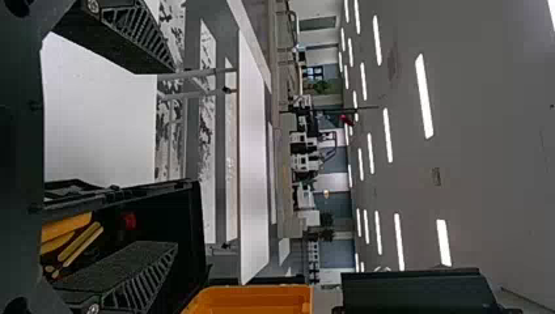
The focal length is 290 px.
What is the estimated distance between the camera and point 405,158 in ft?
17.283

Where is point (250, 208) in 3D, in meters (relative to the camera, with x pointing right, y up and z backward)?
(-0.153, -0.259, -1.390)

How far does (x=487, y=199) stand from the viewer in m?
2.766

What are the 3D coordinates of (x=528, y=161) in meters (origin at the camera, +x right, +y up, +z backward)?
(1.938, -0.046, -2.219)

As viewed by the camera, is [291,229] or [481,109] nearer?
[481,109]

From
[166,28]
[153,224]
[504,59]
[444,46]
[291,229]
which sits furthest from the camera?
[291,229]

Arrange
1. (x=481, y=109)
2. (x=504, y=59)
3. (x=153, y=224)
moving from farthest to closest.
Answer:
(x=481, y=109), (x=504, y=59), (x=153, y=224)

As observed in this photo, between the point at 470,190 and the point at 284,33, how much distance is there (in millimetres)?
6545

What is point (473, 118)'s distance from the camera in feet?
9.701

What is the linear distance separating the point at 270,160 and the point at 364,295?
4709 millimetres

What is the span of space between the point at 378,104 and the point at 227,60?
4492mm

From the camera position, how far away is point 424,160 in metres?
4.351

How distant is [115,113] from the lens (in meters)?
0.495

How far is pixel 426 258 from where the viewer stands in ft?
14.668

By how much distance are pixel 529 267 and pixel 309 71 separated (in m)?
8.610

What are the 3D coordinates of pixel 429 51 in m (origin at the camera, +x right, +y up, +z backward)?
(2.057, 1.449, -3.928)

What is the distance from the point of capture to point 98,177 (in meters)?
0.448

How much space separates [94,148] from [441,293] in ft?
5.276

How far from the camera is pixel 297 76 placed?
8.377 metres

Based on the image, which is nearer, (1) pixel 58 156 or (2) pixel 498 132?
(1) pixel 58 156

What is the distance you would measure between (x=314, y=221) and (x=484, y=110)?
25.439ft

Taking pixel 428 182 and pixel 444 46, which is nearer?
pixel 444 46

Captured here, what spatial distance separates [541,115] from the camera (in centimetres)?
206.8
